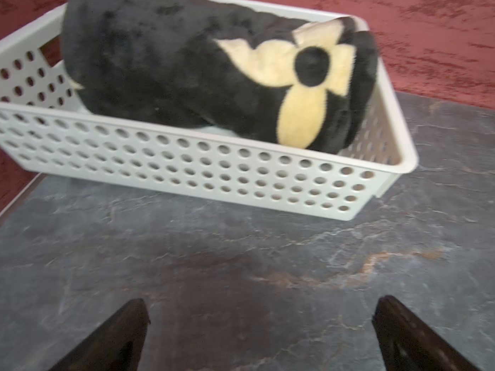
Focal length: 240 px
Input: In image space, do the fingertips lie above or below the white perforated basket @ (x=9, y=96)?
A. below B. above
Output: A
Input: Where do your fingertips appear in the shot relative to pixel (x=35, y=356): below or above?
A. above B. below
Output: A
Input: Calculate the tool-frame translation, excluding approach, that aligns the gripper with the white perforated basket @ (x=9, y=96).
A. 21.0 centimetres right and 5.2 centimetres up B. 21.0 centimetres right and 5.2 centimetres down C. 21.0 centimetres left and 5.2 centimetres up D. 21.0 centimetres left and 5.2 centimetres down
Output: C
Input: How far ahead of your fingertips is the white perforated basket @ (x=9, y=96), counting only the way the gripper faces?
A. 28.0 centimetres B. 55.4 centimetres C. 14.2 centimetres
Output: C
